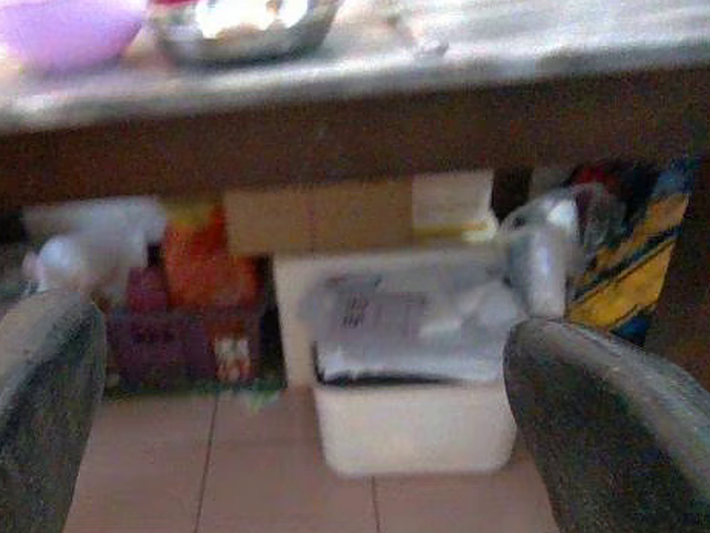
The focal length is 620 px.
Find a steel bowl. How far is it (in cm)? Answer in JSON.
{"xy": [231, 37], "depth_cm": 43.6}
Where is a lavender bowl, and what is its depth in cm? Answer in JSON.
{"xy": [74, 19], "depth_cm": 46.8}
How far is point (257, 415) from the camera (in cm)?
118.0
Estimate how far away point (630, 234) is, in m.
0.847
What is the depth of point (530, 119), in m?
0.451
